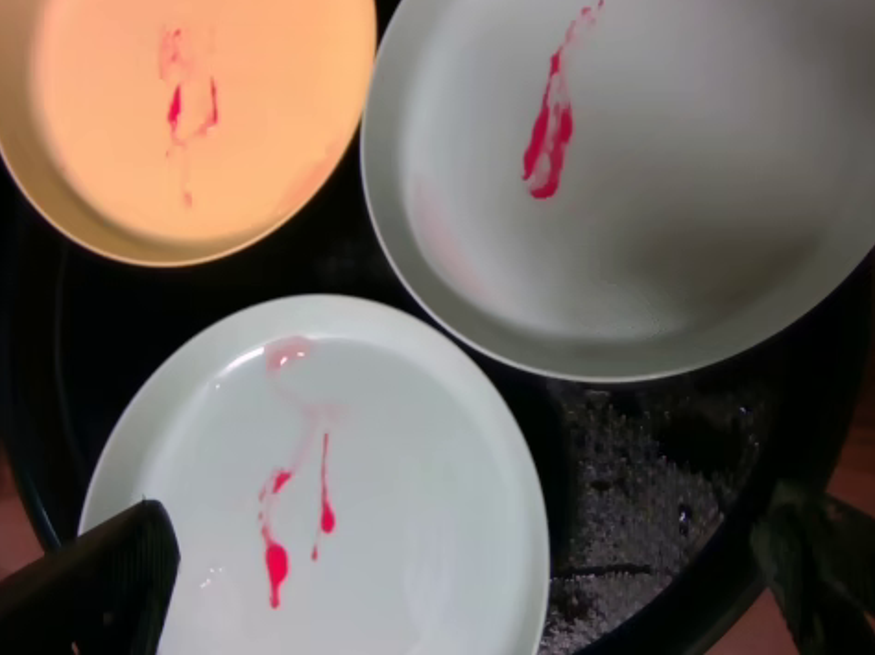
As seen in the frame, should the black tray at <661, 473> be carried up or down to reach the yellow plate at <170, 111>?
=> up
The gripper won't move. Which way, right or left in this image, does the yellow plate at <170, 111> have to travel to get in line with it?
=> right
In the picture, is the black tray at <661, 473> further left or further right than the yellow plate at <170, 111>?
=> right
